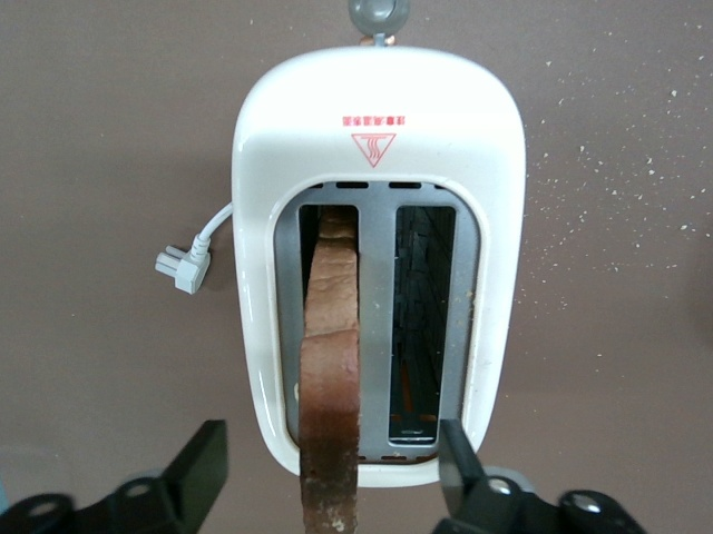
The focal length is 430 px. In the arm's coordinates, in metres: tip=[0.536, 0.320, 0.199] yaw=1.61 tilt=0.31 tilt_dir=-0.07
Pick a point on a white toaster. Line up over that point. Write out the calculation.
White toaster: at (379, 124)
Where the gripper would land: (333, 434)
Offset right in the image ≈ 0.018 m
Offset up in the image ≈ 0.109 m
Image right, in the arm's axes = (cos(yaw), sin(yaw)) = (cos(1.61), sin(1.61)) = (-0.039, 0.999)
Image up, in the arm's axes = (-sin(yaw), cos(yaw)) = (-0.999, -0.039)
Move = offset right * image right + offset up * image up = 0.018 * (-0.039, 0.999) + 0.109 * (-0.999, -0.039) = (-0.110, 0.014) m
Target = tip + move = (0.536, 0.320) + (-0.110, 0.014) = (0.426, 0.334) m
Distance to move = sqrt((-0.110)^2 + 0.014^2) = 0.111 m
Lined up before the move (within 0.02 m)? 0.111 >= 0.02, so no
